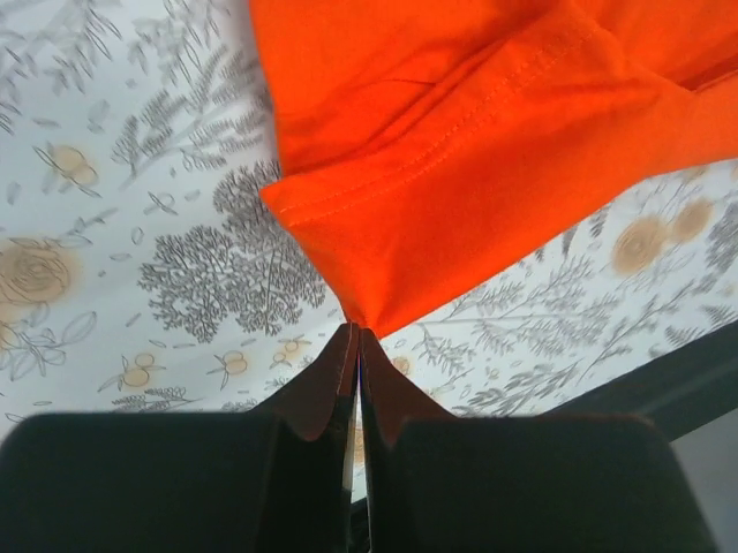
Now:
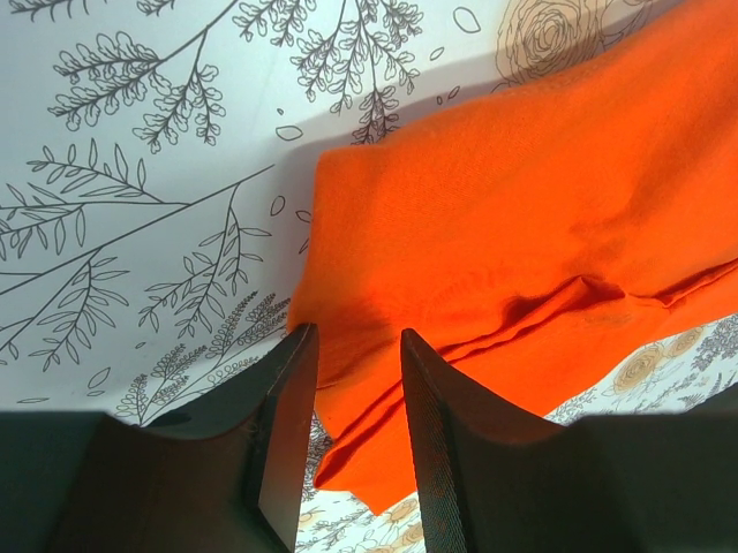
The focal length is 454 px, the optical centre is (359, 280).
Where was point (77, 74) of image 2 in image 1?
out of view
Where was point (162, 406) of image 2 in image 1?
[150, 158]
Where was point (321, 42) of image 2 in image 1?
out of view
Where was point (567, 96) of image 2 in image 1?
out of view
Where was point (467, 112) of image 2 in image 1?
out of view
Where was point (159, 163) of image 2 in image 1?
out of view
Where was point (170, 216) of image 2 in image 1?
out of view
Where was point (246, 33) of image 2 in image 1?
out of view
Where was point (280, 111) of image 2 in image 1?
out of view
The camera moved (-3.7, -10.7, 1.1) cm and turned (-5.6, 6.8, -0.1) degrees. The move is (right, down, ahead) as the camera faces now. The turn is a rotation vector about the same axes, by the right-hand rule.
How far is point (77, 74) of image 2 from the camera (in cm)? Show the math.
Match in image 1: out of view, so can't triangulate
Depth by eye ≈ 9.3 cm
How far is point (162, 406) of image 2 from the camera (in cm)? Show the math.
Match in image 1: (150, 158)
Lens distortion: small
Without the rotation = (150, 158) rotated by (5.6, -6.8, 0.1) degrees = (72, 98)
Shift in y = 98 − 406 = -308 px
Pixels from centre = 98 − 280 = -182 px
Depth = (focal length × move down − pixels from centre × move ahead) ÷ shift = (454 × (-10.7) − (-182) × 1.1) ÷ (-308) = (-4857.8 − (-200.2)) ÷ (-308) = -4657.6 ÷ (-308) = 15.1 cm
